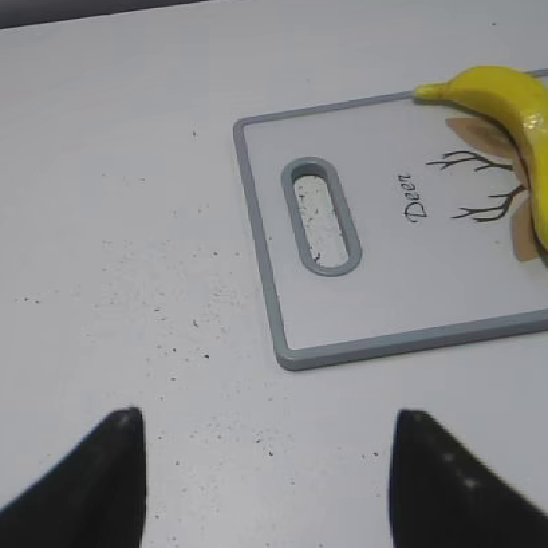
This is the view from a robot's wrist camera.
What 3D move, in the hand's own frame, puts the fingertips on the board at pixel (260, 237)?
Right: 0.1 centimeters, down: 5.4 centimeters, forward: 32.1 centimeters

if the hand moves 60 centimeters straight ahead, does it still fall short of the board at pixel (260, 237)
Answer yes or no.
No

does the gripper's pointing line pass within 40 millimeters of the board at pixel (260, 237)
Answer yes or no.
No

